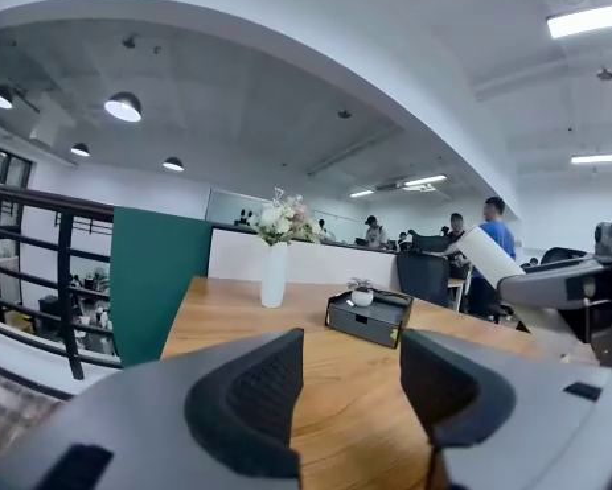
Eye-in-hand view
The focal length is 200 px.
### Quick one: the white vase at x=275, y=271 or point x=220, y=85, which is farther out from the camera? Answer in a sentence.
Of the pair point x=220, y=85 and the white vase at x=275, y=271, the one farther out is point x=220, y=85.

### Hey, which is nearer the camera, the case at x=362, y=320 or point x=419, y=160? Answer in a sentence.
Comparing the case at x=362, y=320 with point x=419, y=160, the nearer to the camera is the case at x=362, y=320.

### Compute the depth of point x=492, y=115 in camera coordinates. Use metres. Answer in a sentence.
Seen from the camera, point x=492, y=115 lies at a depth of 1.967m.

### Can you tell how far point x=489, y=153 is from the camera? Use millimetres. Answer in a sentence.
Point x=489, y=153 lies at roughly 2050mm from the camera.

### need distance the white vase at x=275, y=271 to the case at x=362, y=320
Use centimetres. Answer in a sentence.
The direct distance between the white vase at x=275, y=271 and the case at x=362, y=320 works out to 29.0cm.

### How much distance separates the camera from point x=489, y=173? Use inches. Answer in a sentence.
The camera sees point x=489, y=173 at a depth of 78.7in.

